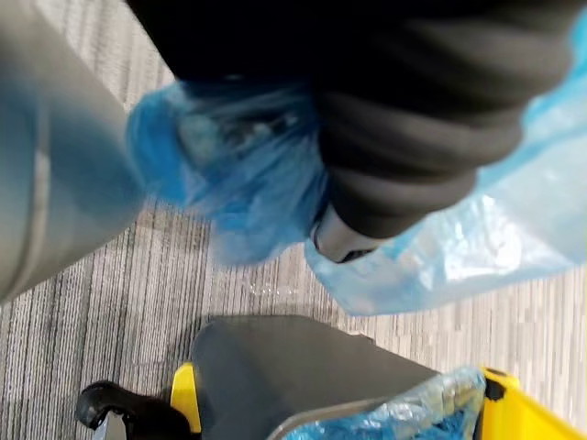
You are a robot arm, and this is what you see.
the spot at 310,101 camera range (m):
0.083
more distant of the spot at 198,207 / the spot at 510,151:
spot at 198,207
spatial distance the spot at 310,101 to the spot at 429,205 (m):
0.046
